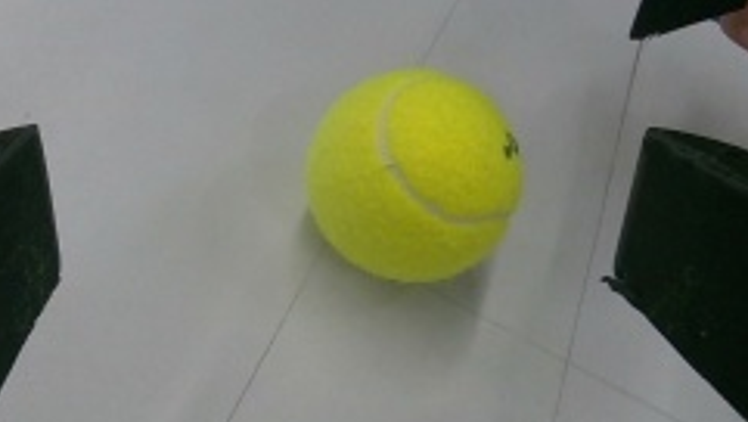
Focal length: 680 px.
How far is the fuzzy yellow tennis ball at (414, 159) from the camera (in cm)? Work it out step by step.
Real size ≈ 6.3 cm
Edges: (414, 69), (414, 280)
Size in pixels = 280 − 69 = 211 px
Depth = focal length × real size / size in pixels = 680 × 6.3 / 211 = 20.3 cm
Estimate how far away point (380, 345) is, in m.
0.218
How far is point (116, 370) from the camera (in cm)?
19.4
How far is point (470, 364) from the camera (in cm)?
22.2
